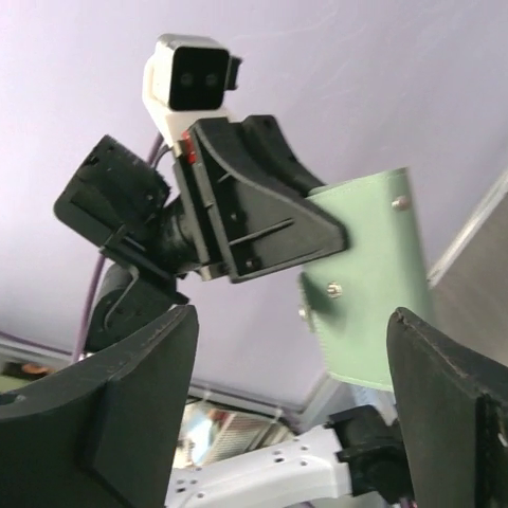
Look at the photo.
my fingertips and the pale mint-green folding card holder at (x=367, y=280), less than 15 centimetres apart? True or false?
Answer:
True
